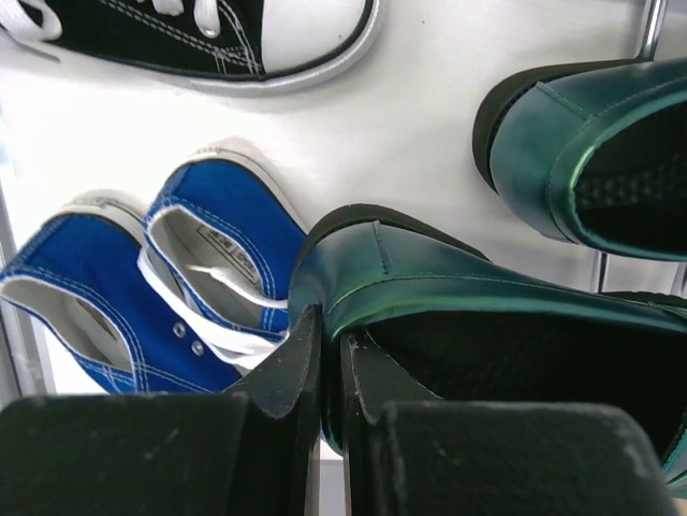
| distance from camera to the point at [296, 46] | 7.5 inches |
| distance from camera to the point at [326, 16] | 7.3 inches |
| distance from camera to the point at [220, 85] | 8.0 inches |
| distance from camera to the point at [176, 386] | 9.0 inches |
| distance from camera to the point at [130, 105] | 8.8 inches |
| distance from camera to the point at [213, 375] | 9.9 inches |
